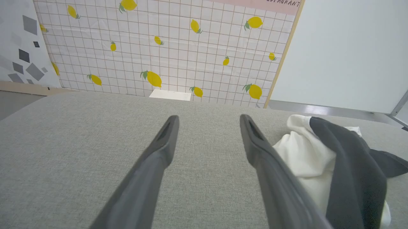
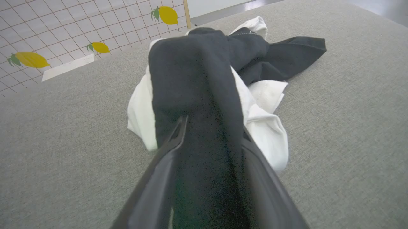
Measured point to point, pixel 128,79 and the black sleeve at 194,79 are 0.156 meters apart.
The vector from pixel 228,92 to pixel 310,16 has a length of 0.361 meters.
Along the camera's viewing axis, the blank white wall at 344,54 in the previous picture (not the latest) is 0.978 meters out.
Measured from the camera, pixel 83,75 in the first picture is 0.885 meters away.
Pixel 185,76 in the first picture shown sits 0.877 meters from the camera.
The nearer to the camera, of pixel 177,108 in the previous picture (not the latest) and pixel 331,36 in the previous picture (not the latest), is pixel 177,108 in the previous picture (not the latest).
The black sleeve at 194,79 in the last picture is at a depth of 0.105 meters.
